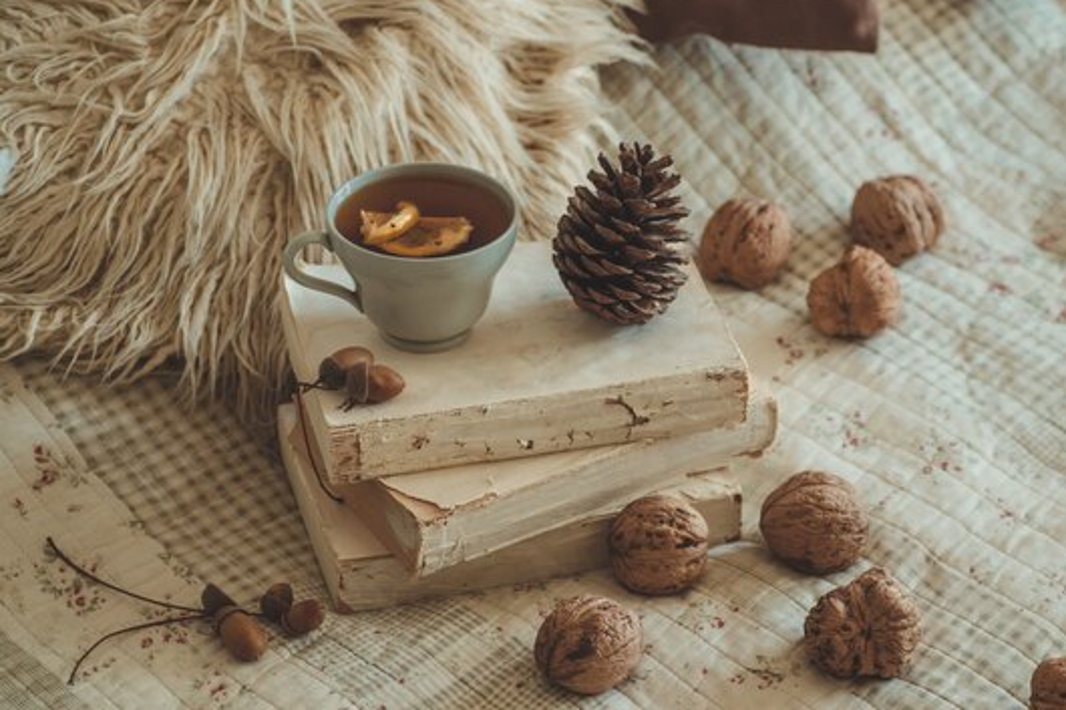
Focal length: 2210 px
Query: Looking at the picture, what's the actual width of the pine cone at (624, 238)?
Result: 47 millimeters.
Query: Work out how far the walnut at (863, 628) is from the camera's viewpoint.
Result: 774 millimeters.
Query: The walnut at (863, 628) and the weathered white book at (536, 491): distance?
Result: 127 millimeters.
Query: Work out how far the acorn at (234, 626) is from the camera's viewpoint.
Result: 771 millimeters.
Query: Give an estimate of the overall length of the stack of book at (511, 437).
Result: 176 millimeters.
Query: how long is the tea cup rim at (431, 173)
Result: 70 millimeters.
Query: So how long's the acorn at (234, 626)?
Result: 31 millimeters.
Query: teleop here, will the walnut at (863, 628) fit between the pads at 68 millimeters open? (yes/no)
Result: Yes.
